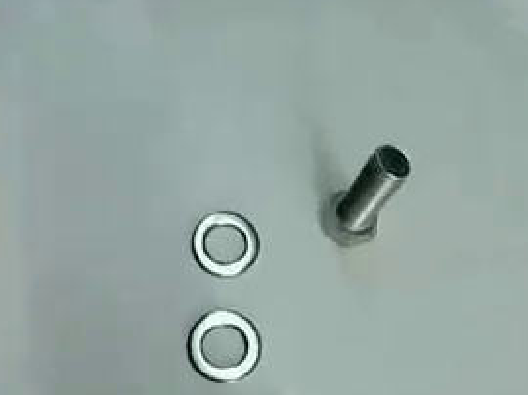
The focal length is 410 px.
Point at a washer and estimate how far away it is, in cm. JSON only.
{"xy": [218, 319], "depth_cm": 20.1}
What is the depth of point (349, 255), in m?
0.222
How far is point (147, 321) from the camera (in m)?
0.199
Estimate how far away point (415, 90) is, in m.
0.280
